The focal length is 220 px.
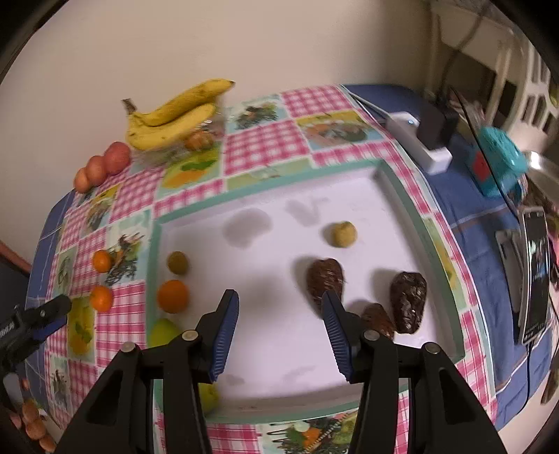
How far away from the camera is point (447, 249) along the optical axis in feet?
0.606

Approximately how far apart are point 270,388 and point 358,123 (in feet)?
1.236

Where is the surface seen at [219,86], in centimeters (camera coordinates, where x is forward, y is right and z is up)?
(27.7, -9.6, 25.2)

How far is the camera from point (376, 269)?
18.9cm

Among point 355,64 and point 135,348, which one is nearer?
point 135,348

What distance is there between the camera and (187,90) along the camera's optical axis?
27.8 centimetres

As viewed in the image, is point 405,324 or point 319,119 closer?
point 405,324

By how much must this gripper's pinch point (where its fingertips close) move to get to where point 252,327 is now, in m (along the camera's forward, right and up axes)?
(0.058, -0.026, -0.045)

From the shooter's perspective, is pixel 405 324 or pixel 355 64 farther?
pixel 355 64

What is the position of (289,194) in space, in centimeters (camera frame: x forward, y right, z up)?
(24.5, 1.3, 5.3)

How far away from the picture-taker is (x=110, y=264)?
0.254 m

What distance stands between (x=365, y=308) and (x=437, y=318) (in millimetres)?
81

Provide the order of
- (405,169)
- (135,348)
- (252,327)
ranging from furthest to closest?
(405,169)
(252,327)
(135,348)

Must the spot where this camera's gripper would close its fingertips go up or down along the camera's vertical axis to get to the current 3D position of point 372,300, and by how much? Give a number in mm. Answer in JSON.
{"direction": "down", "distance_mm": 19}

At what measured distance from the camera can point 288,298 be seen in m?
0.194

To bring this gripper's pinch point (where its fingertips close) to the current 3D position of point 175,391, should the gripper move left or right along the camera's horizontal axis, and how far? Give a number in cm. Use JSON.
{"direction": "left", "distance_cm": 3.1}

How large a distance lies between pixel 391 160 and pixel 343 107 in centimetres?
17.0

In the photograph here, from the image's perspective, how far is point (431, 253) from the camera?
16.5cm

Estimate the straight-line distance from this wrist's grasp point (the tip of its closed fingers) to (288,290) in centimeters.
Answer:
7.0

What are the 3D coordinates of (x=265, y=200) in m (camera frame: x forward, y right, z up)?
(0.247, -0.015, 0.046)

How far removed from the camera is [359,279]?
18.9 centimetres

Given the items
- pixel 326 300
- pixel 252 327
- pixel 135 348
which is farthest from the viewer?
pixel 252 327

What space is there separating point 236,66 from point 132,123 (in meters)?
0.233

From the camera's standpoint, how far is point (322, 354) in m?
0.166

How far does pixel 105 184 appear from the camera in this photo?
0.386m

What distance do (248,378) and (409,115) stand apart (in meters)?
0.417

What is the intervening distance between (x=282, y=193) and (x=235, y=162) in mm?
98
